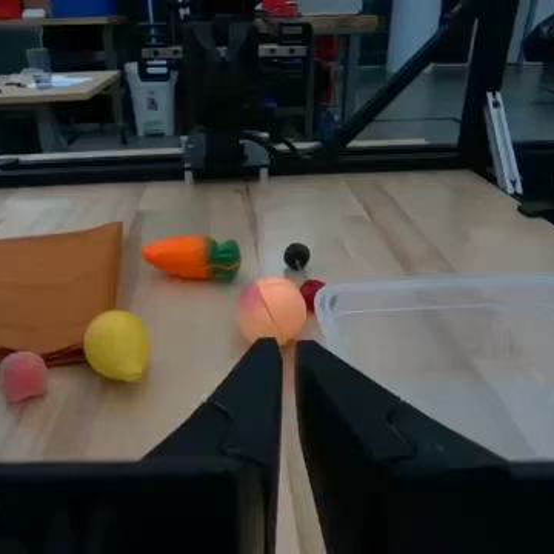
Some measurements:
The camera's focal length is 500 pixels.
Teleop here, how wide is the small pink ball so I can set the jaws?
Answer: 2.9 cm.
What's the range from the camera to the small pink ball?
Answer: 32.3 cm.
